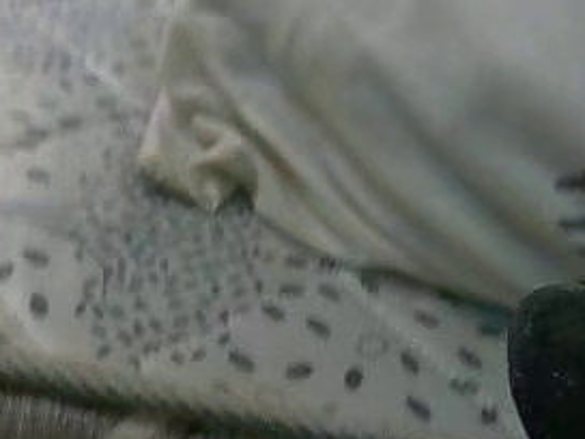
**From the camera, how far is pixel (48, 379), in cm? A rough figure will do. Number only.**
23

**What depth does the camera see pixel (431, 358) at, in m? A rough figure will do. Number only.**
0.27

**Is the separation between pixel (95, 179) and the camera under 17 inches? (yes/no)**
Yes

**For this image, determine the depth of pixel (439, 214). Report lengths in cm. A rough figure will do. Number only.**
27

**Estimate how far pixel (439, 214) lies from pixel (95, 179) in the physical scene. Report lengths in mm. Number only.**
120

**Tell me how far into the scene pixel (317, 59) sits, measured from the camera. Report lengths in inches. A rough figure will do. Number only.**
11

